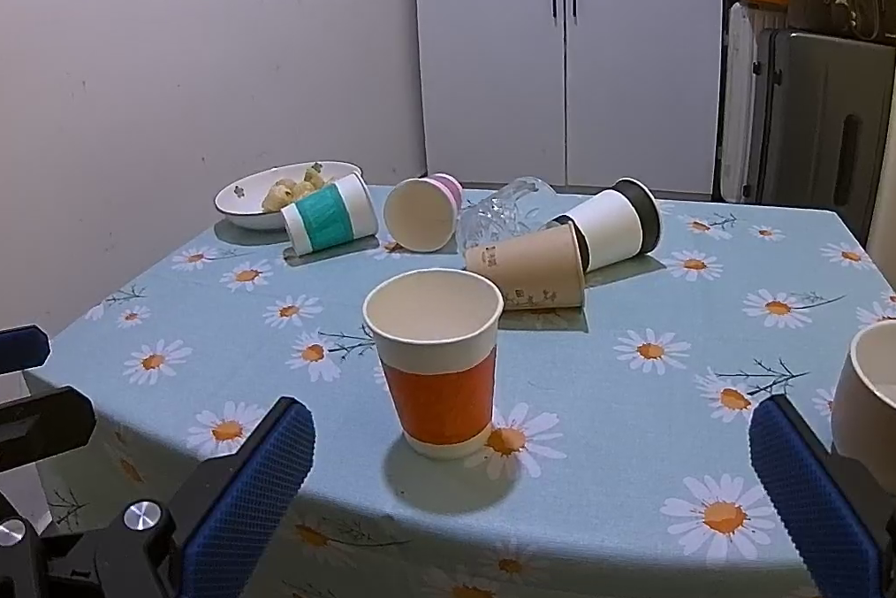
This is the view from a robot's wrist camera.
Operator: If a flash went off at the camera, which object would its light reach last, the orange cup seen at (443, 371) or the brown cup seen at (535, 264)?
Robot: the brown cup
Operator: If the two objects were actually the same size, which would look bigger in the image, the orange cup seen at (443, 371) or the brown cup seen at (535, 264)?
Robot: the orange cup
